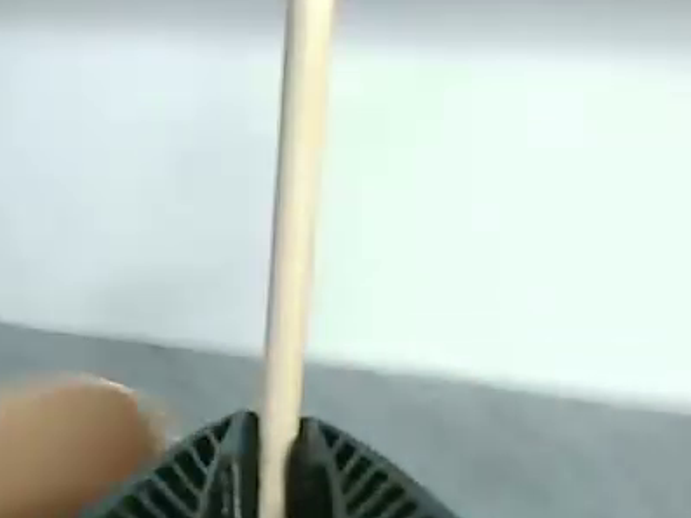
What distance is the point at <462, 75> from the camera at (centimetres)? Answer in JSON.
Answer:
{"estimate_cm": 35.3}
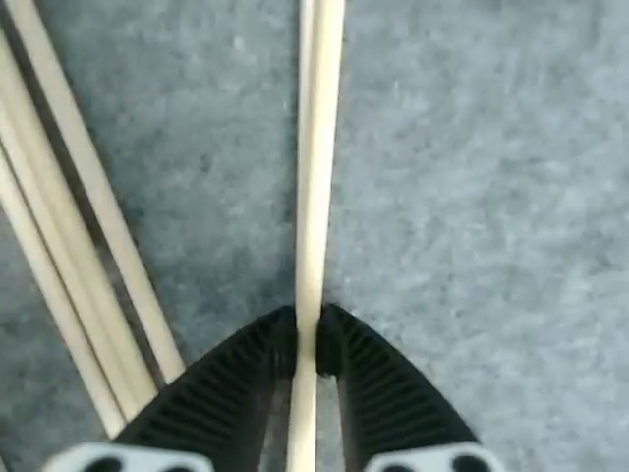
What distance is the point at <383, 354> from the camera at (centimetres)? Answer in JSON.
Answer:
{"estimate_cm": 9.9}
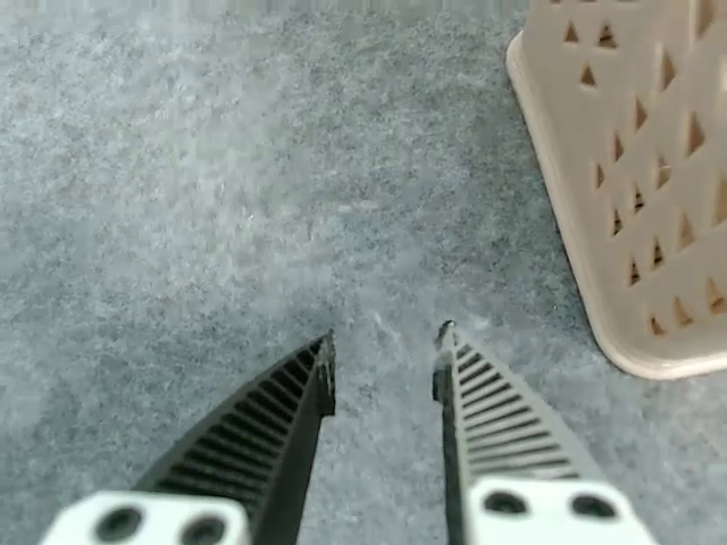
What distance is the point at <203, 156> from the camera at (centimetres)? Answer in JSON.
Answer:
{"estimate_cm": 20.6}
